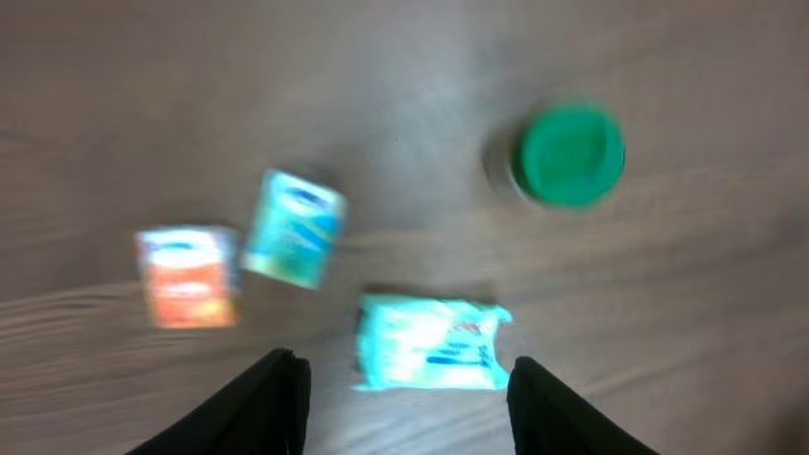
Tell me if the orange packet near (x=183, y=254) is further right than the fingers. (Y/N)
N.
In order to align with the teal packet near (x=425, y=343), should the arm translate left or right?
Right.
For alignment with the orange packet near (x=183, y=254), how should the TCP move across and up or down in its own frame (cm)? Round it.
Left by 16 centimeters, then down by 7 centimeters.
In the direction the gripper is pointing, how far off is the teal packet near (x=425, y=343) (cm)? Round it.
18 centimeters.
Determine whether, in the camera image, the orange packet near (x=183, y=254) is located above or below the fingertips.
Above.
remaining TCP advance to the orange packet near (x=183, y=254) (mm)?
183 millimeters.
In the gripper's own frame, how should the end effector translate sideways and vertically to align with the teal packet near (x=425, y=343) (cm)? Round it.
Right by 2 centimeters, then down by 15 centimeters.
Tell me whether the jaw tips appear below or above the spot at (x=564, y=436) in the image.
Above.
